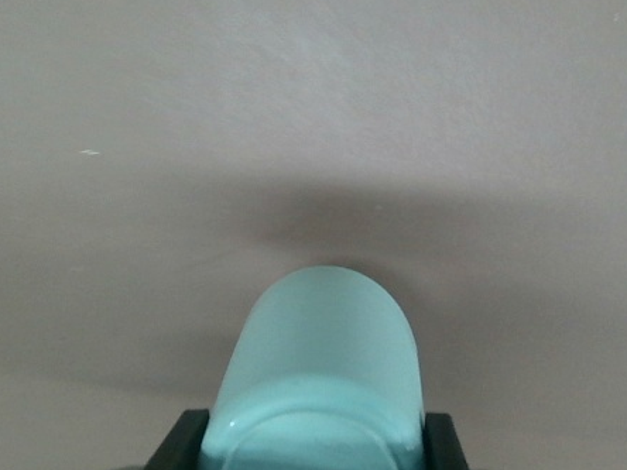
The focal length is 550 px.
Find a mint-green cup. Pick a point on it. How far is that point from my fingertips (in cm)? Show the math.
Where the fingertips would meet: at (320, 439), depth ≈ 16.4 cm
Mint-green cup: at (314, 467), depth ≈ 12.8 cm
Ahead = object depth − fingertip depth = 12.8 − 16.4 = -3.6 cm
Right of the fingertips ≈ 0.1 cm
Down from the fingertips ≈ -0.6 cm
Total distance = √(ahead² + right² + down²) = √((-3.6)² + 0.1² + (-0.6)²) = 3.7 cm
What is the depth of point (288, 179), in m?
0.257
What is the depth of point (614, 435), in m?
0.281
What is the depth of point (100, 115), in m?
0.252
